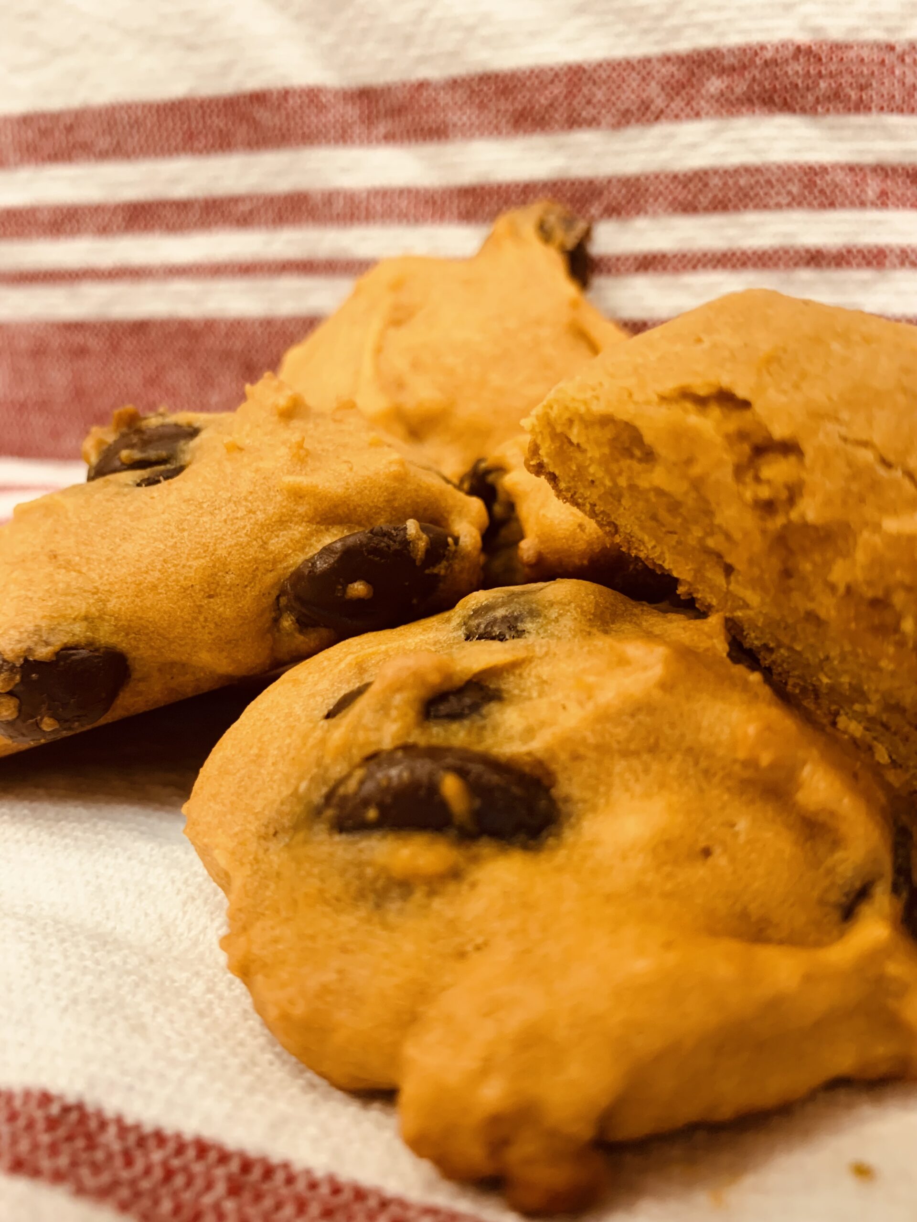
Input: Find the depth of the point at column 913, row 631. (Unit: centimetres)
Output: 8.1cm
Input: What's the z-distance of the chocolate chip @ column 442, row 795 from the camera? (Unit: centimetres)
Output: 8.1cm
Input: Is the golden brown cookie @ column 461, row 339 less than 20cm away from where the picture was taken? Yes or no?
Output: Yes
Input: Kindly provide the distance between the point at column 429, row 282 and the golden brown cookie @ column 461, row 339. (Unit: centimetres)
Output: 1.1cm
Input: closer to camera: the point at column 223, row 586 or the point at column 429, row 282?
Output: The point at column 223, row 586
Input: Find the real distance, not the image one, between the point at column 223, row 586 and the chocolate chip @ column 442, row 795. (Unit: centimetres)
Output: 2.4cm
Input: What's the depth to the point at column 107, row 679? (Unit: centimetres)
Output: 9.7cm
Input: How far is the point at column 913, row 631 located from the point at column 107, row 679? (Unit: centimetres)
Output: 5.1cm
